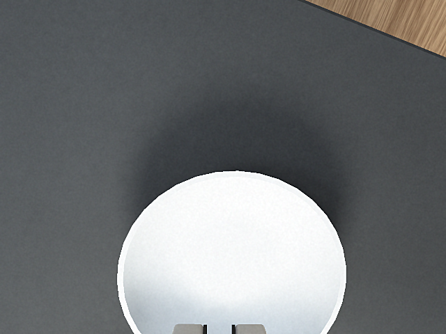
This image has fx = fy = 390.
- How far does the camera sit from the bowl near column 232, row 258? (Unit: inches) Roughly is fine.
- Roughly 9 in from the viewpoint.
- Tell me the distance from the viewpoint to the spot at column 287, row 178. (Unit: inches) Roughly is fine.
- The camera is 9 in from the spot at column 287, row 178.
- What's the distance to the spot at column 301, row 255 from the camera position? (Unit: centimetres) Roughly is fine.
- Maybe 23 cm.
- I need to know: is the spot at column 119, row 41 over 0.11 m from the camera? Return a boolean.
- True
